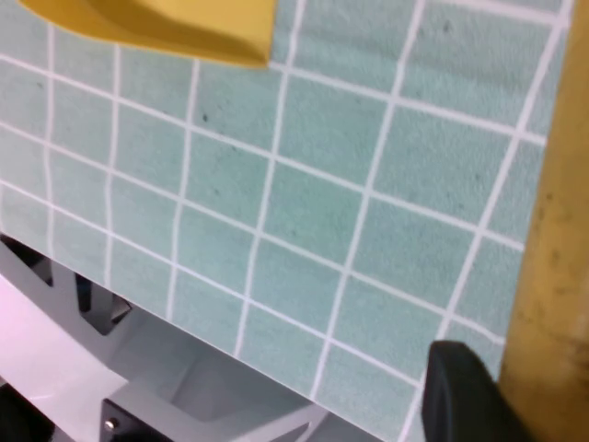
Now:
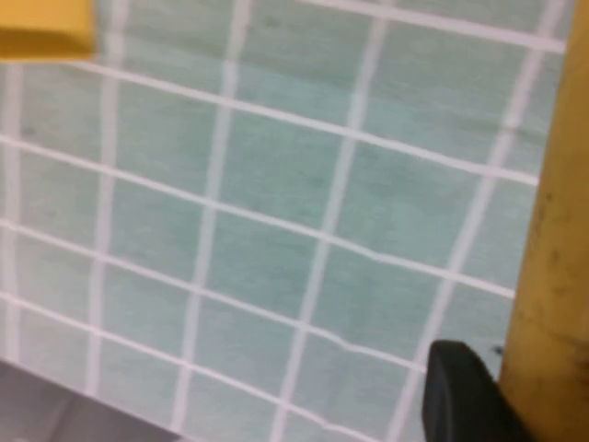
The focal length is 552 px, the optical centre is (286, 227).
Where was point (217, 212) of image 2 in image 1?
[372, 200]
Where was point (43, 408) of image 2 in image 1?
[181, 364]
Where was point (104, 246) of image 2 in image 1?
[262, 224]
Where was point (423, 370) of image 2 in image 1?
hidden
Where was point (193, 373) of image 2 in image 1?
[331, 346]
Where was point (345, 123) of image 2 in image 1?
[513, 124]
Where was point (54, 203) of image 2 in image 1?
[222, 184]
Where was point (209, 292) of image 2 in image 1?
[357, 274]
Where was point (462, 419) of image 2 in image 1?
on the gripper
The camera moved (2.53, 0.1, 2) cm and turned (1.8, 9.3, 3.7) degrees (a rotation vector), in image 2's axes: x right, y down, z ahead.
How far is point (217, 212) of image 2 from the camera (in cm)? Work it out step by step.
In image 1: (372, 200)
Lens distortion: small
With the camera's turn undone = (372, 200) rotated by (-1.8, -9.3, -3.7) degrees = (280, 215)
Parallax in x = 280 - 217 = 63 px
Pixels from centre = 280 - 286 = -6 px
Depth = (focal length * move right - pixels from centre * move ahead) / parallax = (552 * 2.53 - (-6) * 2) / 63 = (1396.56 - (-12)) / 63 = 1408.56 / 63 = 22.4 cm
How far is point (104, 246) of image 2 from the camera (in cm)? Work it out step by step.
In image 1: (262, 224)
Lens distortion: small
With the camera's turn undone = (262, 224) rotated by (-1.8, -9.3, -3.7) degrees = (171, 246)
Parallax in x = 171 - 104 = 67 px
Pixels from centre = 171 - 286 = -115 px
Depth = (focal length * move right - pixels from centre * move ahead) / parallax = (552 * 2.53 - (-115) * 2) / 67 = (1396.56 - (-230)) / 67 = 1626.56 / 67 = 24.3 cm
